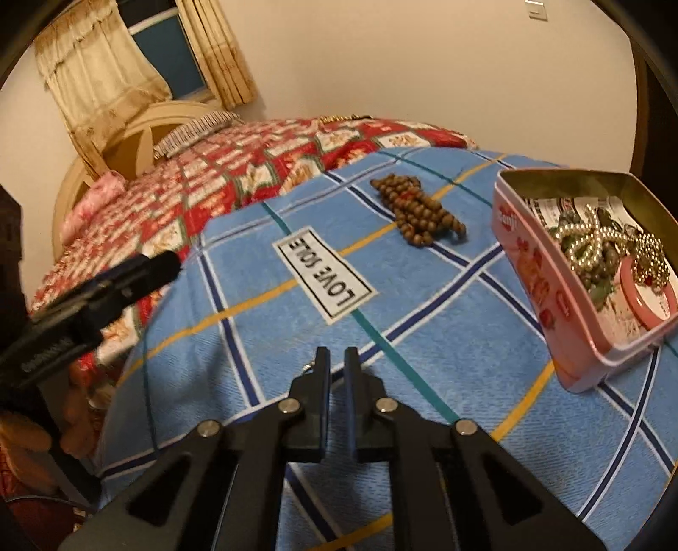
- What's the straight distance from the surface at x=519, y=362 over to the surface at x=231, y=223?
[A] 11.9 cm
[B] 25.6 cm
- B
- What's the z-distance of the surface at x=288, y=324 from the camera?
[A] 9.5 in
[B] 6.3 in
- B
